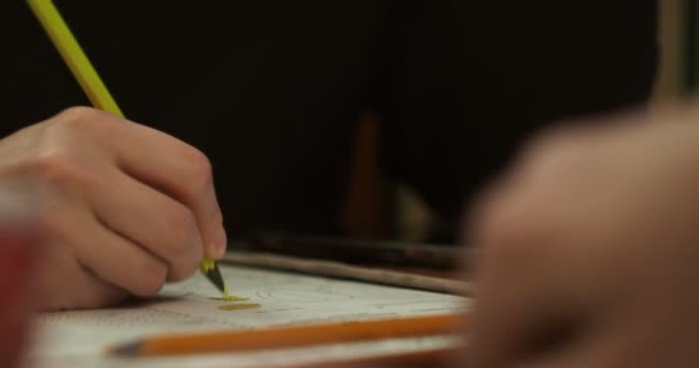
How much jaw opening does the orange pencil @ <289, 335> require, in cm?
0.6 cm

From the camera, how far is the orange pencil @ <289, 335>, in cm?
40.9 cm

